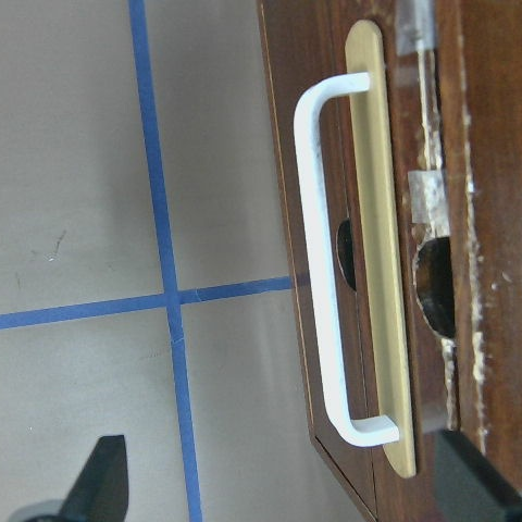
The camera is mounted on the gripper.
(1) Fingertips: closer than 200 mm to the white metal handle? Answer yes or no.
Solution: Yes
